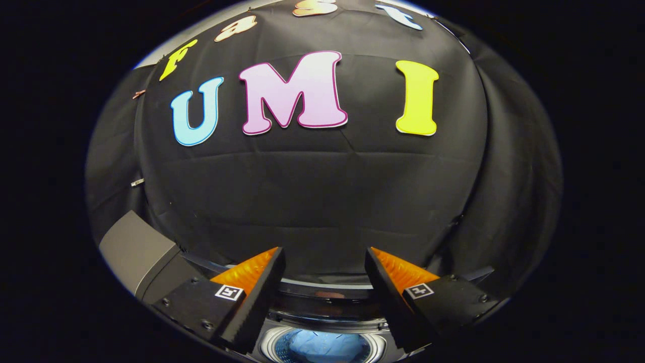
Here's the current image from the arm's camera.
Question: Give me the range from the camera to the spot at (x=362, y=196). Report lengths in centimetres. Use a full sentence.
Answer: Along the camera's viewing axis, the spot at (x=362, y=196) is 55.4cm out.

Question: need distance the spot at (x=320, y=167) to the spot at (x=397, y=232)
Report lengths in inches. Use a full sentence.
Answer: Taking depth into account, the spot at (x=320, y=167) and the spot at (x=397, y=232) are 17.0in apart.

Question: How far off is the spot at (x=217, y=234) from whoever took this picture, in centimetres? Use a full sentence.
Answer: The camera sees the spot at (x=217, y=234) at a depth of 70.9cm.

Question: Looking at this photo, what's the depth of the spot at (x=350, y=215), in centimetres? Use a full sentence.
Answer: The spot at (x=350, y=215) is at a depth of 59.0cm.

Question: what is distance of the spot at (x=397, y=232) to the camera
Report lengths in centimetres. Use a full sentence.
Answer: In this image, the depth of the spot at (x=397, y=232) is roughly 60.9cm.

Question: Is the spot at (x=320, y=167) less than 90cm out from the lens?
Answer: Yes

